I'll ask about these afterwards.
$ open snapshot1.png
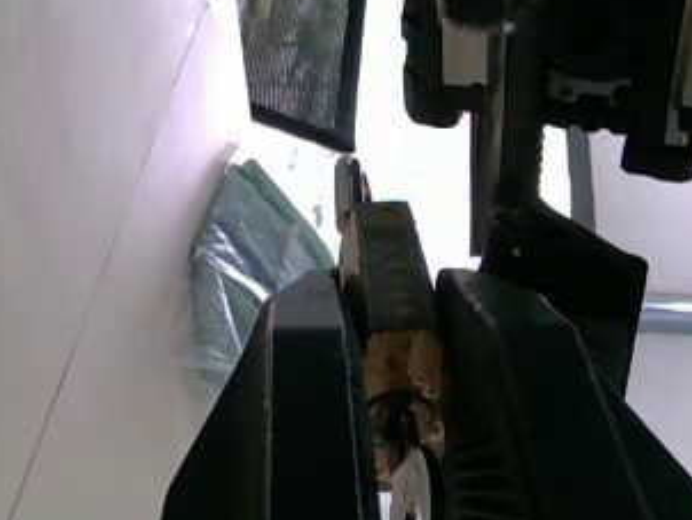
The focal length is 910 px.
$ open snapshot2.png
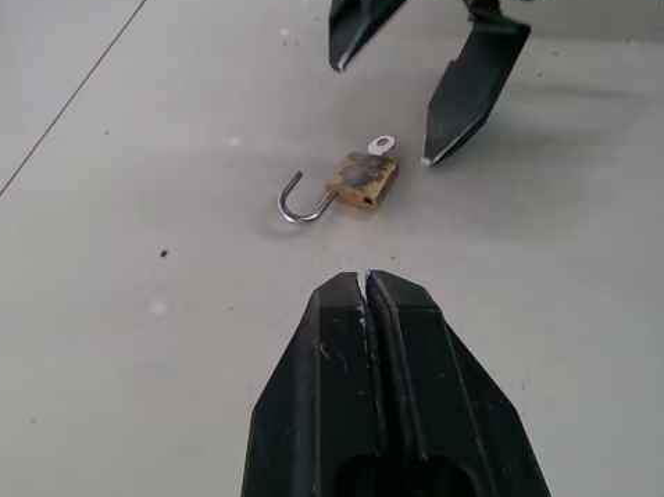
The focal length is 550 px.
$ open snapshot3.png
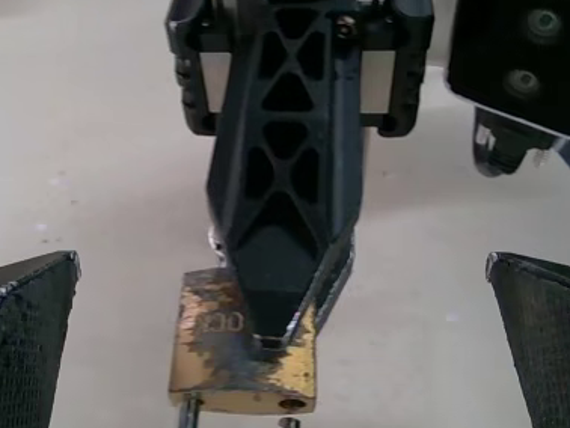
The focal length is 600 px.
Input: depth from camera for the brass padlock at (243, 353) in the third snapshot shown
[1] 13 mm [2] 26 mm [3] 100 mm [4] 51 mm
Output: [3] 100 mm
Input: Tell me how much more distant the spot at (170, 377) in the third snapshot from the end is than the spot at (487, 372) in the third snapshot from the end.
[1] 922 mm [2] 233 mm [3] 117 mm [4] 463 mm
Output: [4] 463 mm
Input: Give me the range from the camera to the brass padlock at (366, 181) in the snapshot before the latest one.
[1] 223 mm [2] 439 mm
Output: [1] 223 mm
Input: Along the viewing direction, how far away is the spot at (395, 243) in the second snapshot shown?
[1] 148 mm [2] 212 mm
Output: [2] 212 mm
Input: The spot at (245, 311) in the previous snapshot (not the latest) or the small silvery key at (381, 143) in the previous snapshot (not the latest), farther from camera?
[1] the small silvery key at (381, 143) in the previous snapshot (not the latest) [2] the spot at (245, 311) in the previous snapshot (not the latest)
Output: [1] the small silvery key at (381, 143) in the previous snapshot (not the latest)
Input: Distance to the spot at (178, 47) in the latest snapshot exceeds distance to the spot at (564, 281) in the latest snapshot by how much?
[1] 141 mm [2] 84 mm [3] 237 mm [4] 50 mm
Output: [4] 50 mm
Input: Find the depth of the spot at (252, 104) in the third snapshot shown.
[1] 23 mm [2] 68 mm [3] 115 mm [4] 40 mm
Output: [3] 115 mm
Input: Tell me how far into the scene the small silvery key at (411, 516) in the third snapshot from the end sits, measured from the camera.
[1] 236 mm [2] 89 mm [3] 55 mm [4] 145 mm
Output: [2] 89 mm
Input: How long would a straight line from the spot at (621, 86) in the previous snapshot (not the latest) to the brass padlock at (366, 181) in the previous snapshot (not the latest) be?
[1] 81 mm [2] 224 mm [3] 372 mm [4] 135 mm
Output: [4] 135 mm
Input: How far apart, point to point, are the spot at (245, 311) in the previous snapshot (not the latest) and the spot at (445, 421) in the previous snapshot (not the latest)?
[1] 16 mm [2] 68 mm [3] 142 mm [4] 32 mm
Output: [3] 142 mm
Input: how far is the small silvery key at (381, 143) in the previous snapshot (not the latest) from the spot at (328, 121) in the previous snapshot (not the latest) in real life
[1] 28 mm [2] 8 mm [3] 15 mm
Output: [1] 28 mm
